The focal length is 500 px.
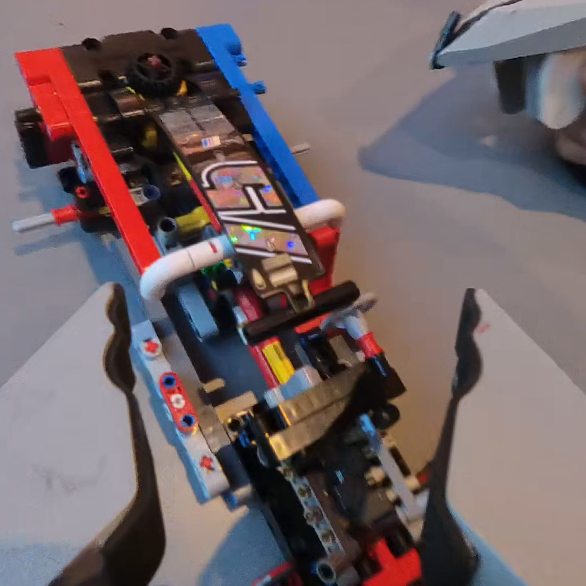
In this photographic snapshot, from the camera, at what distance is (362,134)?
0.288 meters

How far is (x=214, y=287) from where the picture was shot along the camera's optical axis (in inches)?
7.42

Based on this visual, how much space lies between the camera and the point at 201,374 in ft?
0.680

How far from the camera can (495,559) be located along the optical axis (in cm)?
6.2

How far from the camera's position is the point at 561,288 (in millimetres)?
276

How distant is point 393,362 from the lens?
9.12 inches

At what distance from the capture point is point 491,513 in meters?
0.068

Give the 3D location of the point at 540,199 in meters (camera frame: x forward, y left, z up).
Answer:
(0.301, -0.147, 0.053)

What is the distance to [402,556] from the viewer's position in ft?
0.545

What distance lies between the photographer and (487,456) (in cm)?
7.7
